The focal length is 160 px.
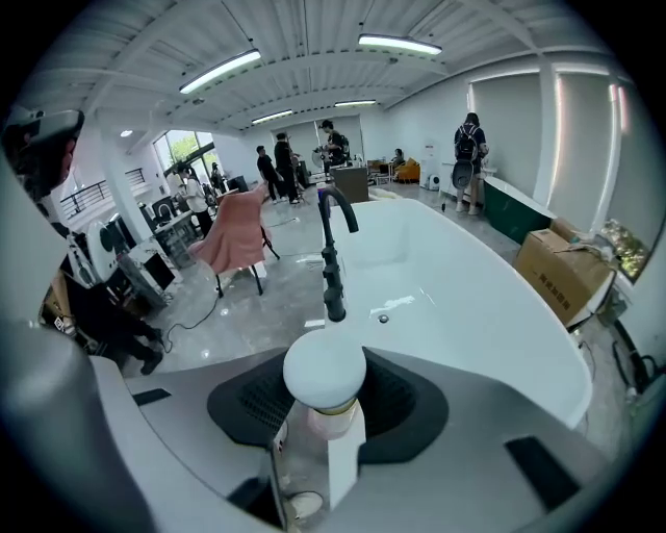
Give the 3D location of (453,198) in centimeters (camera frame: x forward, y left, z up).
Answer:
(272.0, -265.9, 154.9)

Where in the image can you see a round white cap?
(325, 374)

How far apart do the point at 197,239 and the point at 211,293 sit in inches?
72.35

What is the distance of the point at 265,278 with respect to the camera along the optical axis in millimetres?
1561

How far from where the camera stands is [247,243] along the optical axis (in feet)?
3.821

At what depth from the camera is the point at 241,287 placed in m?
1.501

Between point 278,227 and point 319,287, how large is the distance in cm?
176.3

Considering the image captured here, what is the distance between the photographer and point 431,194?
10.047 ft

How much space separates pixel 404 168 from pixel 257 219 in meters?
4.725

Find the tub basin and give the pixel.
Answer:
[469, 311]

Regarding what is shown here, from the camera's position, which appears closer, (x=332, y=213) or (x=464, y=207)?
(x=332, y=213)

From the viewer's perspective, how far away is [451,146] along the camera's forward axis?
2.471m

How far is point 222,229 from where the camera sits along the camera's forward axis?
96.7cm

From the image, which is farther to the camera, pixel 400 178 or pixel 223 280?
pixel 400 178

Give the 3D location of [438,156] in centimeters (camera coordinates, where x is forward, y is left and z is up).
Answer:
(296.7, -271.0, 284.1)

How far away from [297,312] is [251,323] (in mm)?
388

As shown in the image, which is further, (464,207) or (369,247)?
(464,207)

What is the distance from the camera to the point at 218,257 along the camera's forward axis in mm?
1112

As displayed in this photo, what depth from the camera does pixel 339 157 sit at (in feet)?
9.222
